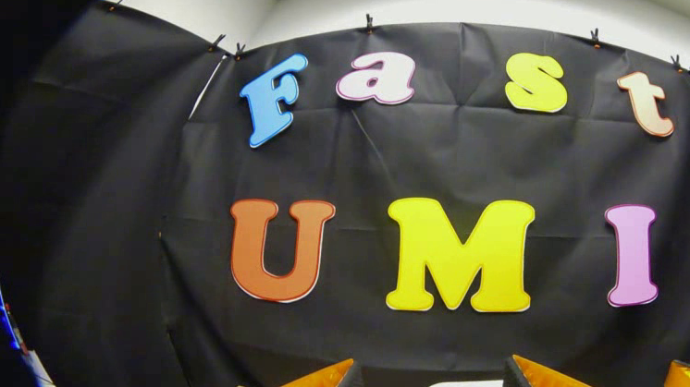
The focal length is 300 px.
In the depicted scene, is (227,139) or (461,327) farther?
(227,139)

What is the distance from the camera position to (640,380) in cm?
38.5

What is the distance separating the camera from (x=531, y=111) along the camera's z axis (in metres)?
0.759

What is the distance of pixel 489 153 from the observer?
758mm

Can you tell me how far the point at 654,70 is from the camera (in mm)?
607

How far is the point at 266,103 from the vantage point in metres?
0.967

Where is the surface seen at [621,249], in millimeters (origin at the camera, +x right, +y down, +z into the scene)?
(742, 151, 535)

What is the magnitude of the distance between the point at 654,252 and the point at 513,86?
0.762 metres

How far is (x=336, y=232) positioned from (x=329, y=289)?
0.576ft

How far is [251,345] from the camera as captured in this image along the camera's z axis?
76.9 centimetres

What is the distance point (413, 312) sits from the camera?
27.61 inches

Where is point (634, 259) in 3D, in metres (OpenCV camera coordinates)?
(0.792, 0.182, 0.513)

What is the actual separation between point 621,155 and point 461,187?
0.551m

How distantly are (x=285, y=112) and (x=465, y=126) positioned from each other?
1.869 feet

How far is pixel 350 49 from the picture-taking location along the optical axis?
97.7 centimetres

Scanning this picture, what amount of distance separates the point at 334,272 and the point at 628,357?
957 millimetres

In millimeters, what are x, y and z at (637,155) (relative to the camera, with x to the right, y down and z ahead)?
(889, -195, 594)

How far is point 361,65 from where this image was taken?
94.1 cm

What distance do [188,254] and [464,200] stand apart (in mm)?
860

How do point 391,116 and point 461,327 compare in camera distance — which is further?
point 391,116

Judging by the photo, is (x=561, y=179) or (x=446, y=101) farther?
(x=446, y=101)
